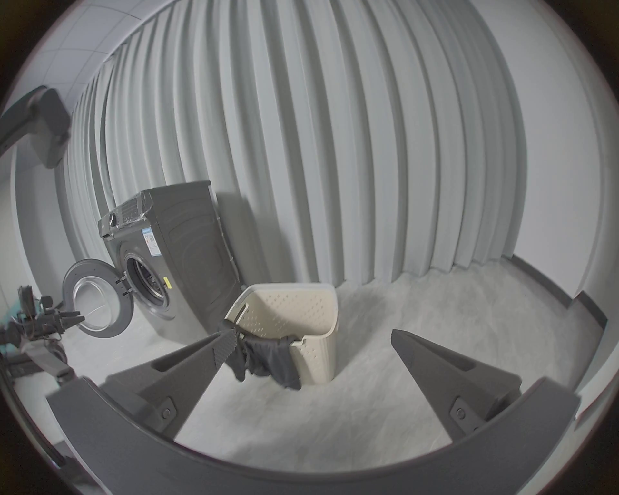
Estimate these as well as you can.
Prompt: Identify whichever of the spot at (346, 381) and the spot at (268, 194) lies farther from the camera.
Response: The spot at (268, 194) is the more distant one.

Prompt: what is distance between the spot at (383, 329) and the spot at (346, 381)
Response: It comes to 33.2cm.

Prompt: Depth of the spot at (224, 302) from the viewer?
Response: Close to 81.2cm.

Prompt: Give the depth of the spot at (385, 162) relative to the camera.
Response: 81.0cm from the camera.

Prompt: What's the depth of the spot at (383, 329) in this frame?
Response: That's 76.7cm.

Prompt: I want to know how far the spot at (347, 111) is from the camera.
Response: Roughly 70.3cm.

